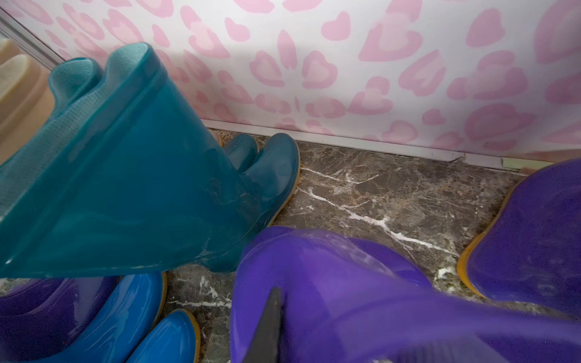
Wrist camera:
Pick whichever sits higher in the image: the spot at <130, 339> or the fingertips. the fingertips
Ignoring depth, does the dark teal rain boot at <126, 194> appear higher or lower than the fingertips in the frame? higher
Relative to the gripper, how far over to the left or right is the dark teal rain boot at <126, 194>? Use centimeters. 11.7 centimeters to the left
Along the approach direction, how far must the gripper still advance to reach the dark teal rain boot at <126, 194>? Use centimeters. 6.2 centimeters
